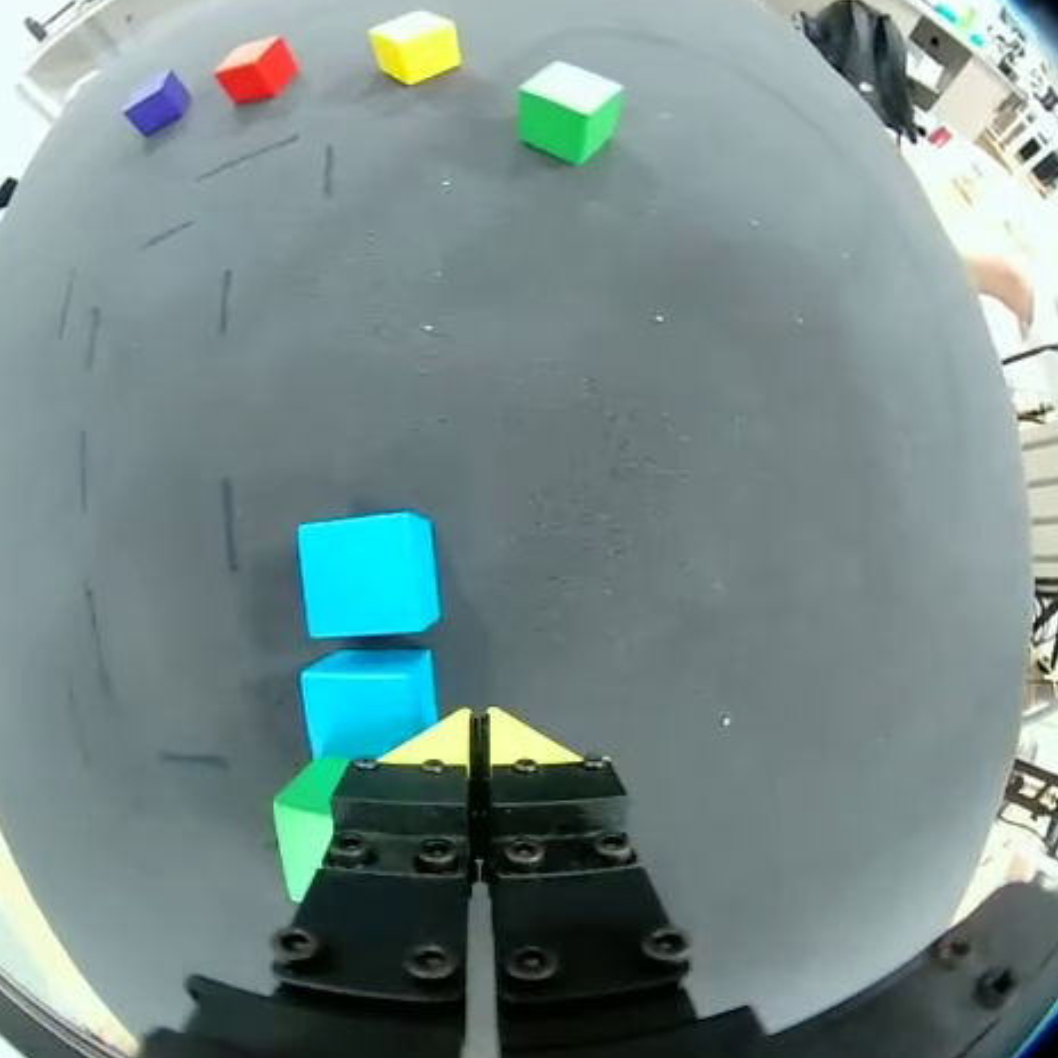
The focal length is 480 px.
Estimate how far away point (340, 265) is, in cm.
15.1
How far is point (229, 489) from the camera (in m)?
0.15
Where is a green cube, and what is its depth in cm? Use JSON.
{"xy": [564, 124], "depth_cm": 12.7}
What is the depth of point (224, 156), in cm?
16.1
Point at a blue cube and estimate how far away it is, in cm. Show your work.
Location: (368, 568)
Edge pixels: (362, 516), (374, 634)
Size in the image = √((374 − 362)² + (634 − 516)²) = 119 px
Actual size ≈ 2.9 cm
Distance from the camera = focal length × actual size ÷ size in the image = 480 × 2.9 ÷ 119 = 11.7 cm
